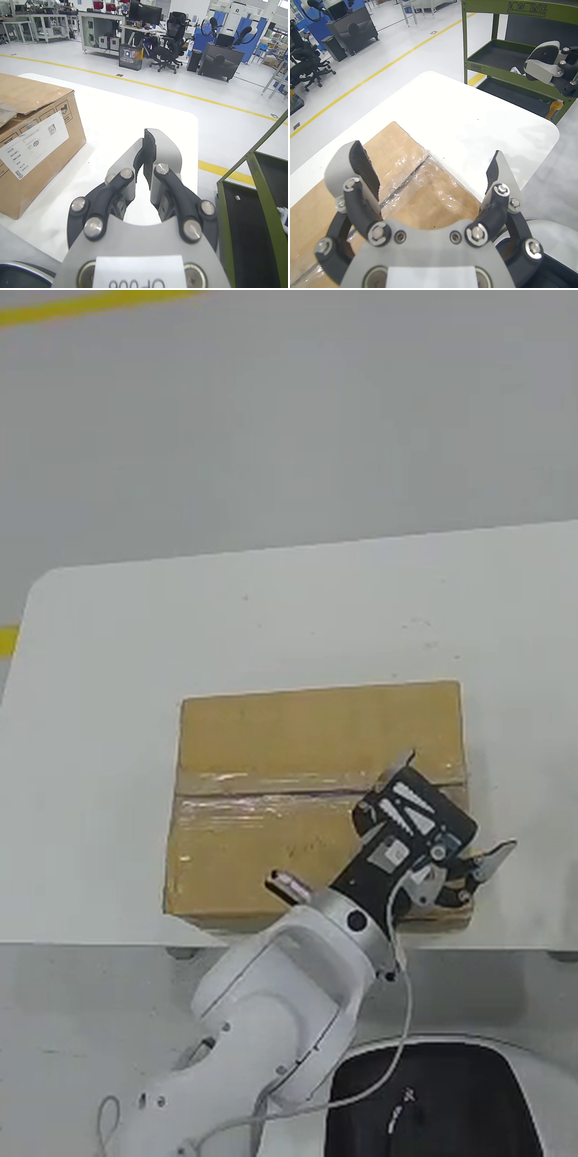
Depth ordering question: the box at column 17, row 141 in front of the spot at column 111, row 76 relative to the camera? Answer yes or no. Answer: Yes
the spot at column 252, row 123 vs the spot at column 200, row 175, which is further away Answer: The spot at column 252, row 123
Along the viewing direction, how far away is the spot at column 163, row 72? Round it. Answer: 2.9 m
So how far away from us is the spot at column 102, row 165 in this picture? Round it. Answer: 0.4 m
What is the distance between the camera and the spot at column 230, row 78? Round it. Answer: 3.1 m
At what distance from the camera does the spot at column 226, row 24 appear? Round it. Answer: 2.7 m
